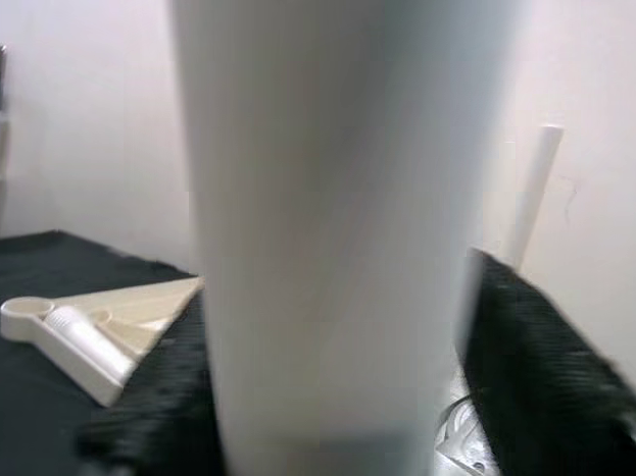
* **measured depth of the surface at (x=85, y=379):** 44.2cm
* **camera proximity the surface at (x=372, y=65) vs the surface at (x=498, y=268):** the surface at (x=372, y=65)
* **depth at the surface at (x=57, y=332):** 48.3cm
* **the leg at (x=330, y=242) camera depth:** 5.9cm
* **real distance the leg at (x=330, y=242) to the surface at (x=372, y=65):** 2.4cm
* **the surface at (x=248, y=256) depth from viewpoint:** 6.1cm
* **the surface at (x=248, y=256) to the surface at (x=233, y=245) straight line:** 0.3cm
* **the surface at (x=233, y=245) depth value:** 6.1cm
